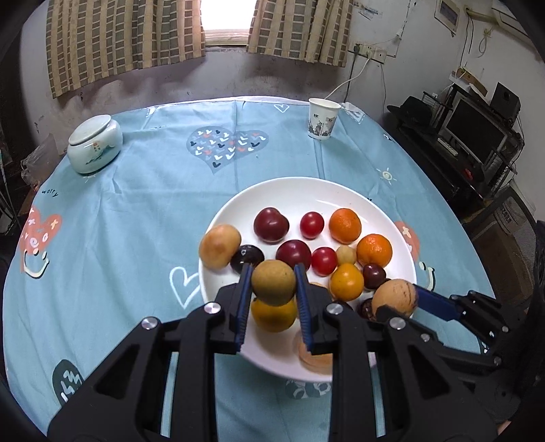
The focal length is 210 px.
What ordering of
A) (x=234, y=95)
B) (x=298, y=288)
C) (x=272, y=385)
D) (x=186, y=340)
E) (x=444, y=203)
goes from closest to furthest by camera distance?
(x=186, y=340), (x=298, y=288), (x=272, y=385), (x=444, y=203), (x=234, y=95)

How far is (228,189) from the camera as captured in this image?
310 millimetres

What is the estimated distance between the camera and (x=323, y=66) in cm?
85.5

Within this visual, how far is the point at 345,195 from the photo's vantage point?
29.0 cm

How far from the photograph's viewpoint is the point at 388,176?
14.53 inches

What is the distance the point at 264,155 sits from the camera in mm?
375

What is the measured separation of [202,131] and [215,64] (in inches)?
25.76

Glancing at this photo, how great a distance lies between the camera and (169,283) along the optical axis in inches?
8.16

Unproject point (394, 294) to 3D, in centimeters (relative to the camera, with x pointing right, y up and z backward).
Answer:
(9.3, -6.0, -13.1)

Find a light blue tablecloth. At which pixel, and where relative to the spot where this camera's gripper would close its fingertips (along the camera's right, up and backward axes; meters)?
(136, 211), offset (-0.198, 0.041, -0.131)

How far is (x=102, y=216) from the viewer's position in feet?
0.80

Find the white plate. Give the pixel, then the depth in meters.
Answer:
(238, 204), 0.253 meters

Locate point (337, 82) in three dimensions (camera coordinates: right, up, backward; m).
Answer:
(0.351, 0.722, -0.931)

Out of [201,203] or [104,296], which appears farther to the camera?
[201,203]

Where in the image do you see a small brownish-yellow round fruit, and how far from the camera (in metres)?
[273,286], 0.103 metres

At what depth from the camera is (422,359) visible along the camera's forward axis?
0.04 metres

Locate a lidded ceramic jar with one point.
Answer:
(94, 143)

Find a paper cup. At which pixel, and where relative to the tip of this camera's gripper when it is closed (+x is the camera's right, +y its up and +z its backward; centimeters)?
[324,118], offset (10.9, 24.0, -26.9)

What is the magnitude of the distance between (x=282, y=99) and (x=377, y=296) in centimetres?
57.6

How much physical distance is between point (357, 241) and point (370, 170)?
0.610 ft

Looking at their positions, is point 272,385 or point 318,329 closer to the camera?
point 318,329

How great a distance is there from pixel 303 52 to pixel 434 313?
933mm
